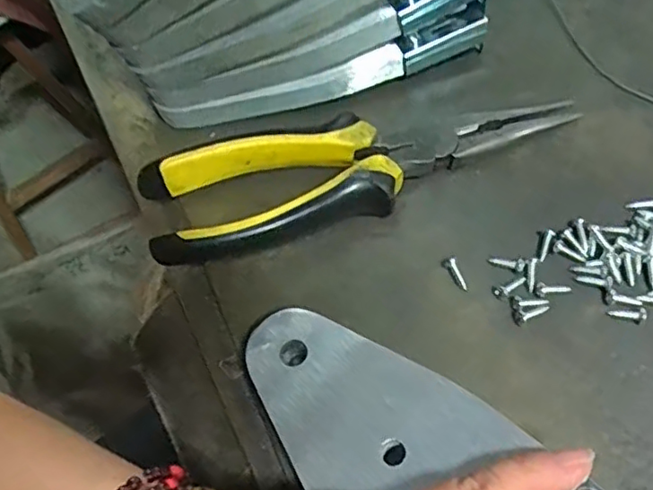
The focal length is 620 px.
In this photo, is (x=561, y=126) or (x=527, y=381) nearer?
(x=527, y=381)

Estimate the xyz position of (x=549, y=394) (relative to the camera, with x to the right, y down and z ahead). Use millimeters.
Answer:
(83, 55, 225)

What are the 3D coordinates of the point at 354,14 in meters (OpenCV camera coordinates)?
(0.012, -0.097, 0.262)

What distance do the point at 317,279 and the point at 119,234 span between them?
36.53 inches

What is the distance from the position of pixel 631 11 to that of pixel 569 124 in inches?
3.54

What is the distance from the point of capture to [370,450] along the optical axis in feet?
0.666

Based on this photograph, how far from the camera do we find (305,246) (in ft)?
0.856

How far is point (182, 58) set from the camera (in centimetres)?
26.3

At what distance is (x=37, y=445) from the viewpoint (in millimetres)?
206

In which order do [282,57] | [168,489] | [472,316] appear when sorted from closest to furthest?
1. [168,489]
2. [472,316]
3. [282,57]

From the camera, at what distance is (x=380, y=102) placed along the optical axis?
0.966ft

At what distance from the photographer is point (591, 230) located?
25.0 cm

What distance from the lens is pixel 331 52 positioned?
275mm

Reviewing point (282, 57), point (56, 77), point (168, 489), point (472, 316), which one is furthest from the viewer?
point (56, 77)

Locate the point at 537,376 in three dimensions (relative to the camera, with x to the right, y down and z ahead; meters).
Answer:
(0.079, 0.049, 0.229)

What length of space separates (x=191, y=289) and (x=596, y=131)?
0.642 ft

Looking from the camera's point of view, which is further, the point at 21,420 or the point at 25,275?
the point at 25,275

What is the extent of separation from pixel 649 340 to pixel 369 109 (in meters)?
0.156

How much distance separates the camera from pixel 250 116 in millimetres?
295

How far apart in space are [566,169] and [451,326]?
0.307 ft

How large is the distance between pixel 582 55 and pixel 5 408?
0.295 m

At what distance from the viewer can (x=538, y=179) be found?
0.269 m

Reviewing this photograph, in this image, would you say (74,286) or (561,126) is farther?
(74,286)
